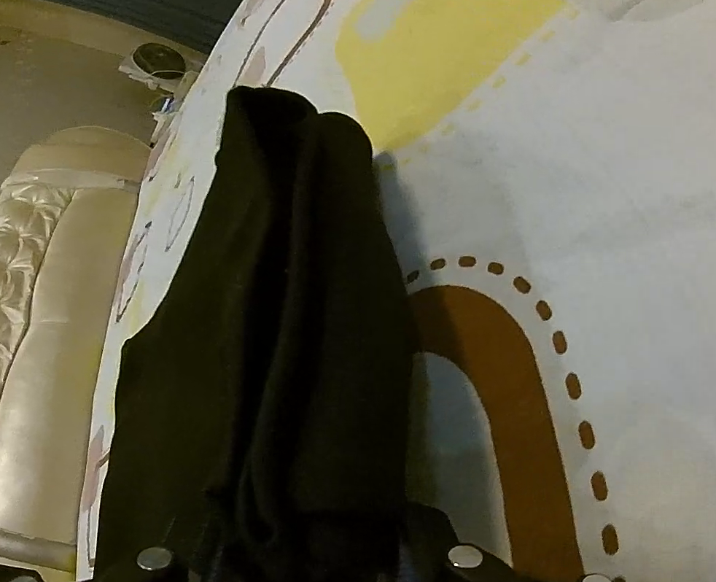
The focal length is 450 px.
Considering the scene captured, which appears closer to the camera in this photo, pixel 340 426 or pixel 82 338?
pixel 340 426

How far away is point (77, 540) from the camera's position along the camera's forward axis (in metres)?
0.81

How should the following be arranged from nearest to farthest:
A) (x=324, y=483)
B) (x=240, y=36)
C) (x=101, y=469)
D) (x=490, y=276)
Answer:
(x=324, y=483) < (x=490, y=276) < (x=101, y=469) < (x=240, y=36)

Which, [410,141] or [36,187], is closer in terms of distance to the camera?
[410,141]

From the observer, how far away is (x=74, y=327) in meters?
1.13

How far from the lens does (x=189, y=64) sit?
244.5cm

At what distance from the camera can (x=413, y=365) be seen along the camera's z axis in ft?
0.48

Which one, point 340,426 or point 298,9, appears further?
point 298,9

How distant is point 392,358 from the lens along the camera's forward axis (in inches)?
4.85

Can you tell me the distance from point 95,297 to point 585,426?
140.8cm

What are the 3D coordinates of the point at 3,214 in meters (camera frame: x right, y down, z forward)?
(-1.288, -0.345, 1.275)

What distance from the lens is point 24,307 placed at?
3.628 ft

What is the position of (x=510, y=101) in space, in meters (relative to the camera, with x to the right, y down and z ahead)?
(0.056, -0.070, 0.147)

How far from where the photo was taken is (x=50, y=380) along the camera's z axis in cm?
100.7

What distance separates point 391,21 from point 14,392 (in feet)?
4.09

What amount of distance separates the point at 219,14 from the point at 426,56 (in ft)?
9.62

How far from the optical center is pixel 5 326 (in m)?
1.05

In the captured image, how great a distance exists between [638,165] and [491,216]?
53 mm

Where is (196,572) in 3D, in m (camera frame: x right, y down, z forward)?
(-0.029, 0.051, 0.066)

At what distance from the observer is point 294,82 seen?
1.206 ft

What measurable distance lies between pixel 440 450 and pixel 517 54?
5.76 inches

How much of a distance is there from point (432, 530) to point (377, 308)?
66mm

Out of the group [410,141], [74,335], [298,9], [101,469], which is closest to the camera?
[410,141]
